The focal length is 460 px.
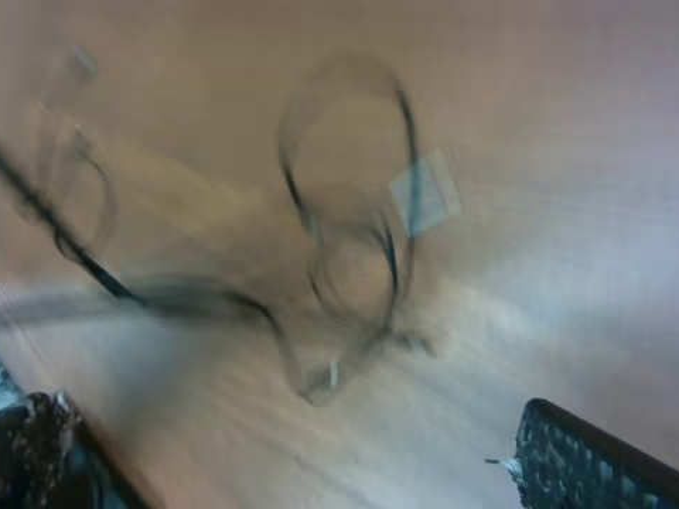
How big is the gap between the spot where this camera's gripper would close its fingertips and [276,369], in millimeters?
350

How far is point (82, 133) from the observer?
2.217ft

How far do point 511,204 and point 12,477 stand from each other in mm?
336

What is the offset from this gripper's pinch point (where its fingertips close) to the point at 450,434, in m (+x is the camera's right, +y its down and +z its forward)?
(0.090, 0.099, 0.252)

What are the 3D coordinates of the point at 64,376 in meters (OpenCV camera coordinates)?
(-0.391, 0.174, 0.618)

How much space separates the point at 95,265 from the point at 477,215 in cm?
51.5

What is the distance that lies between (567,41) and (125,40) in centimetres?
59.0

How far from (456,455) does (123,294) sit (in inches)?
17.23

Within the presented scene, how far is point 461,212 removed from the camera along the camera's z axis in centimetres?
36.3

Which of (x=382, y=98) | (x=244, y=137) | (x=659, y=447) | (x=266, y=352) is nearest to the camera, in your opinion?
(x=659, y=447)

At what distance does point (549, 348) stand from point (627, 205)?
105 millimetres

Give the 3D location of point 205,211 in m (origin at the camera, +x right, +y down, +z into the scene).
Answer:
(-0.152, -0.049, 0.509)

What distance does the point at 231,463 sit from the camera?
447 millimetres

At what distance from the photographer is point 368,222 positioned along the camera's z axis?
40.2 cm

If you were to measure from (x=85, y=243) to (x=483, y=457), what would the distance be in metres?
0.577

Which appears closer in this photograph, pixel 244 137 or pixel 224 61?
pixel 244 137

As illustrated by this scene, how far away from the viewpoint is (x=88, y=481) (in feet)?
1.630

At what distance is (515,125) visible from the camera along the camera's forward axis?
1.151 ft

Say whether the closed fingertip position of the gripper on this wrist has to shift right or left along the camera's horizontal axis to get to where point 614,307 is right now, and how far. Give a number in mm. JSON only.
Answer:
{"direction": "right", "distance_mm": 182}

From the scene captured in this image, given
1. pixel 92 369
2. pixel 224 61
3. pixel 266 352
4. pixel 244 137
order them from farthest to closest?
pixel 92 369, pixel 224 61, pixel 244 137, pixel 266 352

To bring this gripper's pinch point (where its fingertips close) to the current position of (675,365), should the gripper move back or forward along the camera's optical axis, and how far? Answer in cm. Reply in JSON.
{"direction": "forward", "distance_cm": 19.3}

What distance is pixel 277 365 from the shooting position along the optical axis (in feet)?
1.418

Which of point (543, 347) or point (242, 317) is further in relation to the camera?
point (242, 317)

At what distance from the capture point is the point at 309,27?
46.5cm

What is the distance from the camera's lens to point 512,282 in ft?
1.110

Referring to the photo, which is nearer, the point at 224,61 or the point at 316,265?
the point at 316,265

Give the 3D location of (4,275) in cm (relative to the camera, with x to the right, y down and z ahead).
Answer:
(-59.2, 3.6, 75.6)
